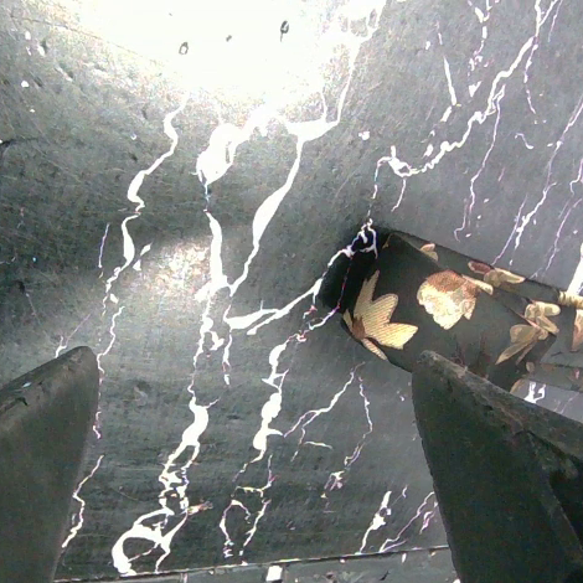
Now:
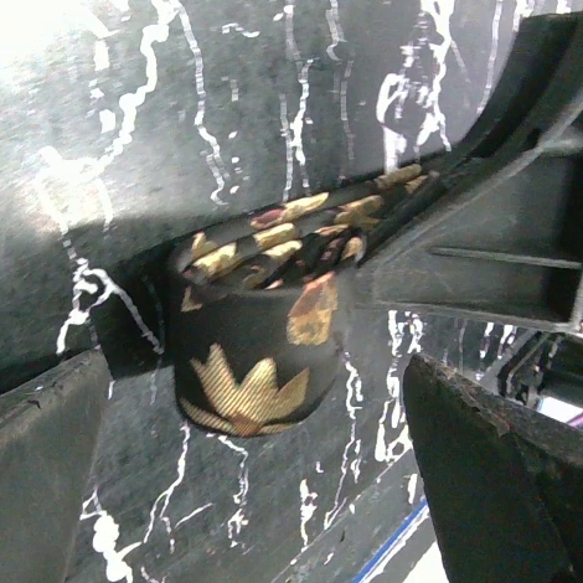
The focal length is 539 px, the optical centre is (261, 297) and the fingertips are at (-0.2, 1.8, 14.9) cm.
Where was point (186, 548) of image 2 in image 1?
[299, 467]
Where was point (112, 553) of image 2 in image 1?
[265, 425]
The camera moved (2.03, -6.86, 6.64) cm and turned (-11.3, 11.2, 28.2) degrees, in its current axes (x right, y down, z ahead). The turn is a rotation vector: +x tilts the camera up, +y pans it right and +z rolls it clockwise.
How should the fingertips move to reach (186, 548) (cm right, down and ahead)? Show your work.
Match in image 1: (299, 467)
Lens distortion: small
With the camera's turn undone = (299, 467) rotated by (11.3, -11.2, -28.2) degrees = (245, 347)
Shift in y = 347 - 548 = -201 px
Pixels from centre = 347 - 297 = 50 px
Depth = (focal length · move down - pixels from centre · move ahead) / shift = (539 · (-6.86) - 50 · 6.64) / (-201) = (-3697.54 - 332) / (-201) = -4029.54 / (-201) = 20.0 cm
Right of the camera = (x - centre x) · depth / focal length = (186 - 261) · 20.0 / 539 = -2.8 cm
Down from the camera = (y - centre y) · depth / focal length = (548 - 297) · 20.0 / 539 = 9.3 cm
Offset = (right, down, depth) - fingertips = (-2.8, 9.3, 20.0) - (-0.2, 1.8, 14.9) = (-2.6, 7.5, 5.1) cm
Between the fingers? no
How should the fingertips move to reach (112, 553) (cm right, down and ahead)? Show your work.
Match in image 1: (265, 425)
Lens distortion: small
With the camera's turn undone = (265, 425) rotated by (11.3, -11.2, -28.2) degrees = (198, 329)
Shift in y = 329 - 553 = -224 px
Pixels from centre = 329 - 297 = 32 px
Depth = (focal length · move down - pixels from centre · move ahead) / shift = (539 · (-6.86) - 32 · 6.64) / (-224) = (-3697.54 - 212.48) / (-224) = -3910.02 / (-224) = 17.5 cm
Right of the camera = (x - centre x) · depth / focal length = (112 - 261) · 17.5 / 539 = -4.8 cm
Down from the camera = (y - centre y) · depth / focal length = (553 - 297) · 17.5 / 539 = 8.3 cm
Offset = (right, down, depth) - fingertips = (-4.8, 8.3, 17.5) - (-0.2, 1.8, 14.9) = (-4.6, 6.5, 2.6) cm
Between the fingers? no
